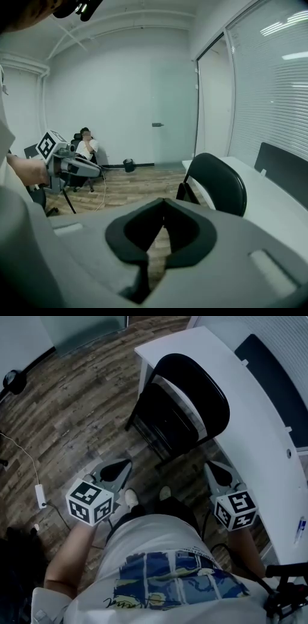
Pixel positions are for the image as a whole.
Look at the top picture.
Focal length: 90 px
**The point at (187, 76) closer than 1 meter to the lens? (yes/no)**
No

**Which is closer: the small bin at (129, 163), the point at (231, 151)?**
The point at (231, 151)

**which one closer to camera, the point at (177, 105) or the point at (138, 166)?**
The point at (177, 105)

